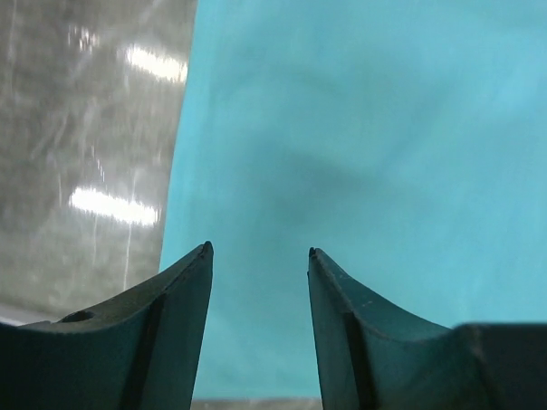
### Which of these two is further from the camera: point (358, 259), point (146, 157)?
Point (358, 259)

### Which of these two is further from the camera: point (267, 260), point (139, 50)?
Point (267, 260)

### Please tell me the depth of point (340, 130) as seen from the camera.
About 262 mm

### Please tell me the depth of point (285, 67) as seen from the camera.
About 245 mm

